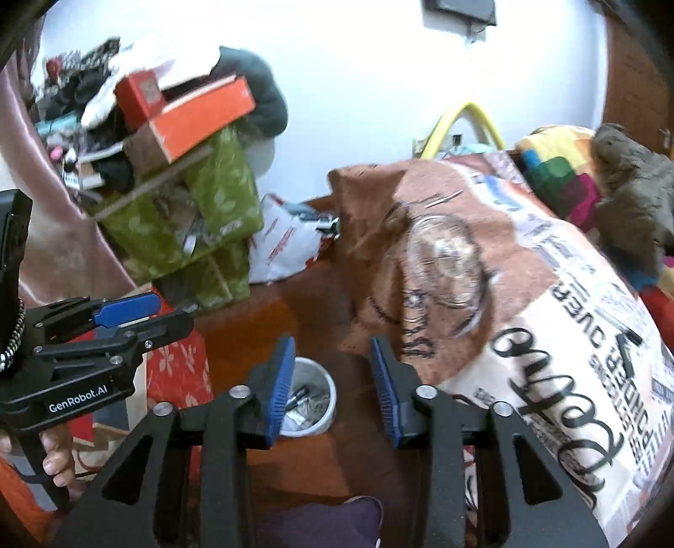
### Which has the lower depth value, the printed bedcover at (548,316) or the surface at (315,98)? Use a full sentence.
Comparing how far the printed bedcover at (548,316) and the surface at (315,98) are from the camera, the nearer is the printed bedcover at (548,316).

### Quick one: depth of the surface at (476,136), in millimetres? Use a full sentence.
The camera sees the surface at (476,136) at a depth of 1114 mm.

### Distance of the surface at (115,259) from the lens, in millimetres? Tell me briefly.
The scene depth at the surface at (115,259) is 524 mm.

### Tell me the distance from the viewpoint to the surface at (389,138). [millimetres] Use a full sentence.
The distance between the lens and the surface at (389,138) is 1040 mm.

